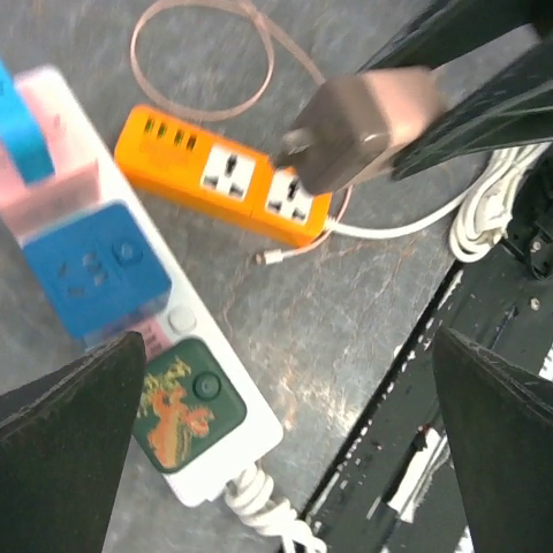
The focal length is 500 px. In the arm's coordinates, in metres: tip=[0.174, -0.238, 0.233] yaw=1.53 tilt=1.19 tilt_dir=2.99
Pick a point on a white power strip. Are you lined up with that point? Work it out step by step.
White power strip: pixel (186, 322)
Where the gripper would land if it went straight down: (222, 380)
Offset right in the image ≈ -0.018 m
Offset up in the image ≈ 0.042 m
Image right, in the arm's axes = (cos(yaw), sin(yaw)) = (cos(1.53), sin(1.53)) = (0.041, 0.999)
Image up, in the arm's axes = (-sin(yaw), cos(yaw)) = (-0.999, 0.041)
Move = offset right × image right + offset up × image up = -0.018 × (0.041, 0.999) + 0.042 × (-0.999, 0.041) = (-0.043, -0.016) m
Goal = tip + move = (0.174, -0.238) + (-0.043, -0.016) = (0.131, -0.254) m
Length of the move = √((-0.043)² + (-0.016)²) = 0.046 m
Lined up (within 0.02 m)? 0.046 ≥ 0.02, so no
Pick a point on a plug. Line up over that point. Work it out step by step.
Plug: pixel (372, 110)
Where the gripper would land if it went straight down: (222, 380)
Offset right in the image ≈ 0.019 m
Offset up in the image ≈ 0.068 m
Image right, in the arm's axes = (cos(yaw), sin(yaw)) = (cos(1.53), sin(1.53)) = (0.041, 0.999)
Image up, in the arm's axes = (-sin(yaw), cos(yaw)) = (-0.999, 0.041)
Move = offset right × image right + offset up × image up = 0.019 × (0.041, 0.999) + 0.068 × (-0.999, 0.041) = (-0.067, 0.022) m
Goal = tip + move = (0.174, -0.238) + (-0.067, 0.022) = (0.107, -0.216) m
Length of the move = √((-0.067)² + 0.022²) = 0.071 m
Already lined up (within 0.02 m)? 0.071 ≥ 0.02, so no
